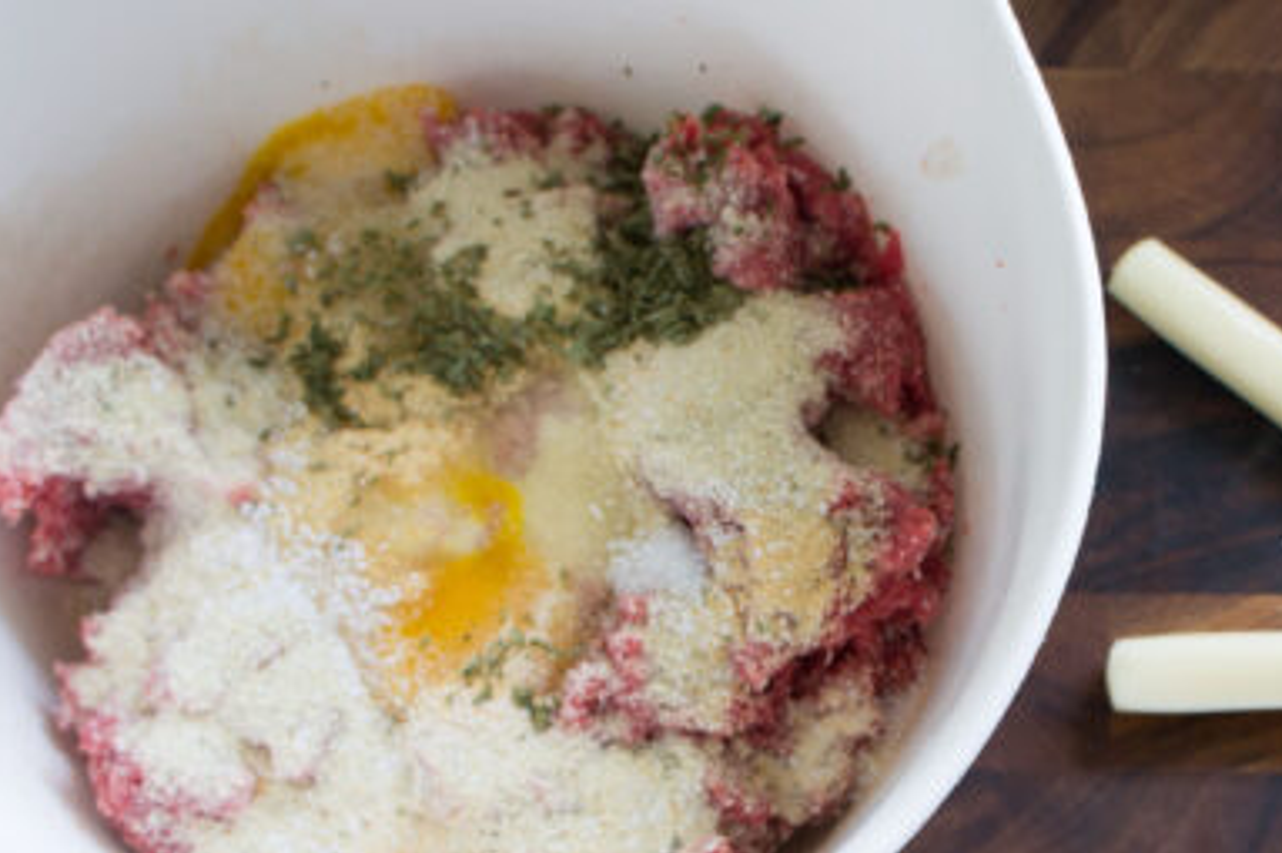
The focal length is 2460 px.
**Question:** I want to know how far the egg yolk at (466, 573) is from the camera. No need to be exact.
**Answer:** 0.46 metres, roughly.

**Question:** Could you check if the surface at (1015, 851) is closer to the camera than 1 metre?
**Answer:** yes

